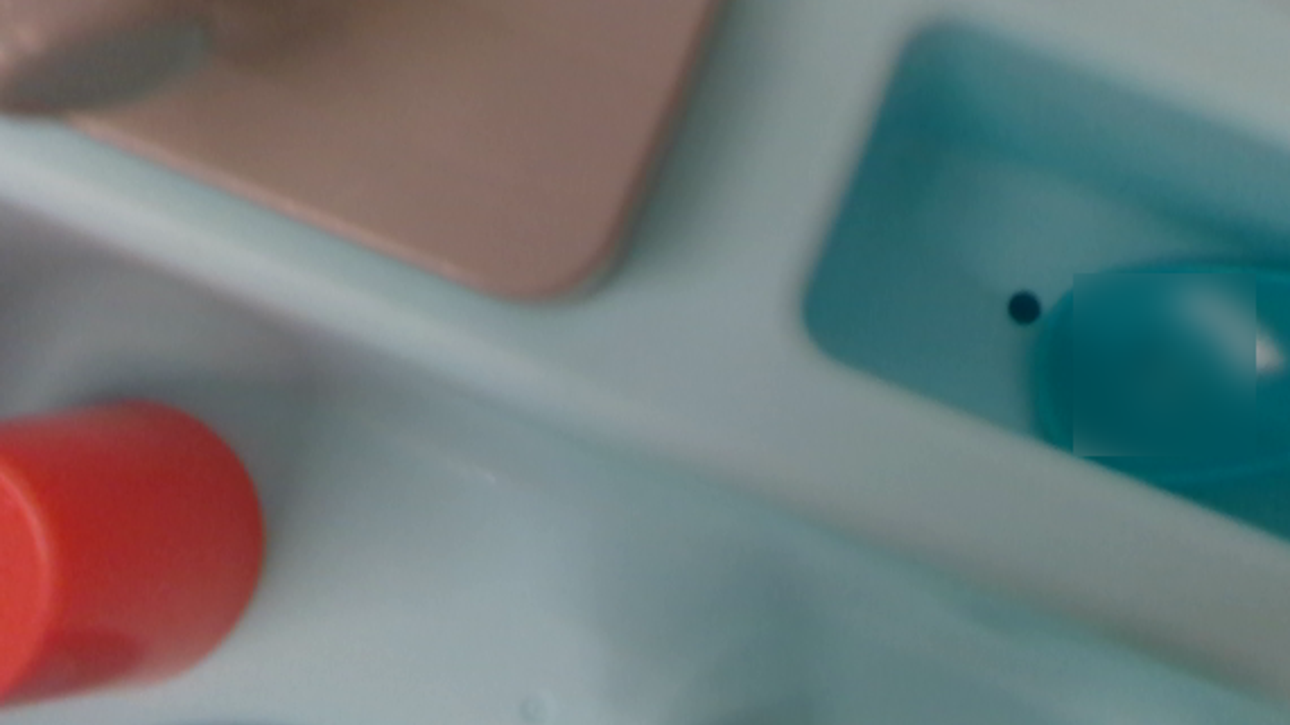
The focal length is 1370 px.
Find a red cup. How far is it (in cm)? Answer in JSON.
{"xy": [132, 531], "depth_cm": 16.4}
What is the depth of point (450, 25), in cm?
12.9
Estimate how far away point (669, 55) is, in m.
0.131
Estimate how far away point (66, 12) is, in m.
0.095
